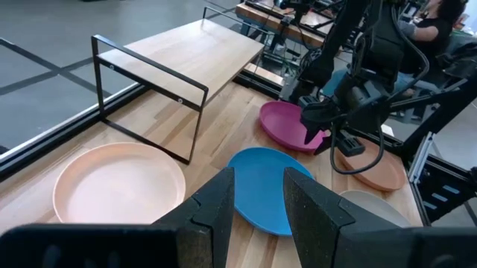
Straight-line range from the fingertips to the pale pink plate at (119,185): 35.8 centimetres.
